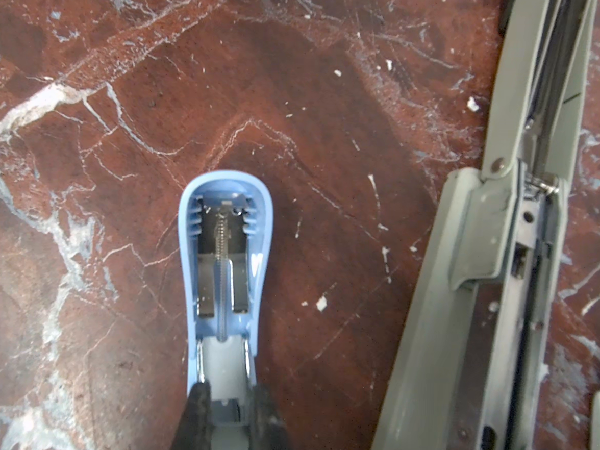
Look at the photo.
the surface at (479, 84) z distance from camera (cm)	18.3
the surface at (179, 178) camera distance (cm)	13.6
the surface at (583, 1) camera distance (cm)	17.2
the surface at (571, 117) vs the surface at (461, 373) farther	surface at (571, 117)
3D dist the surface at (179, 178) to the surface at (479, 84) (cm)	14.8
the surface at (346, 16) depth from viewpoint (cm)	17.1
lens-to-surface at (460, 43) distance (cm)	18.5
